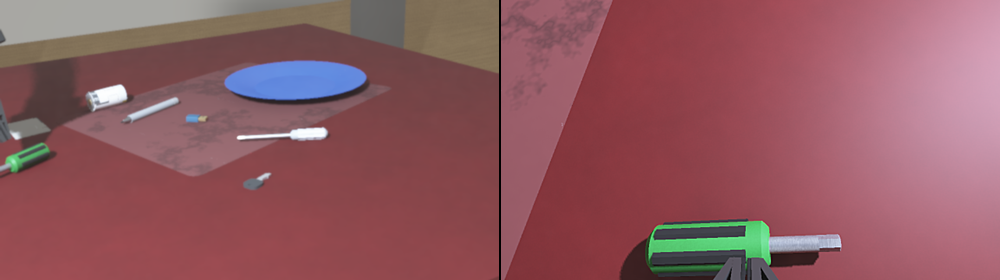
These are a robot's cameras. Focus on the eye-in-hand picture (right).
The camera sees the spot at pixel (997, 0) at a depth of 18.3 cm.
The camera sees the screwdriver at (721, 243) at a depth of 13.2 cm.
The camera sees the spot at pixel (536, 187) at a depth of 17.6 cm.
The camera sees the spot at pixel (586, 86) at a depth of 19.6 cm.
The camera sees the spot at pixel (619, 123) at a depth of 18.4 cm.
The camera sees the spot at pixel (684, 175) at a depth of 16.9 cm.
